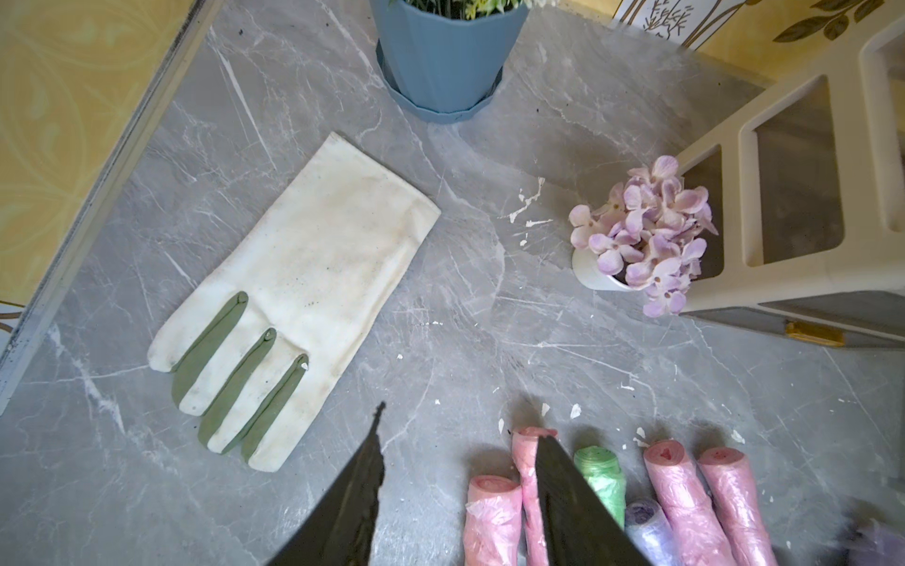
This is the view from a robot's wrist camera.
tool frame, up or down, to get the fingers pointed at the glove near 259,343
down
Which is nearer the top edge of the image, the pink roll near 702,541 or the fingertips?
the fingertips
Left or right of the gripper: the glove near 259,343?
left
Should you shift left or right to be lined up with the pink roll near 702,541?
right
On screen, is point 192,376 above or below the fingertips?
above
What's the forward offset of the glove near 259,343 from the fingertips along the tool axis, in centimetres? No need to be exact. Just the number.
15
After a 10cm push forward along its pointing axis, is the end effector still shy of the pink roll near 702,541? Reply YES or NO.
NO
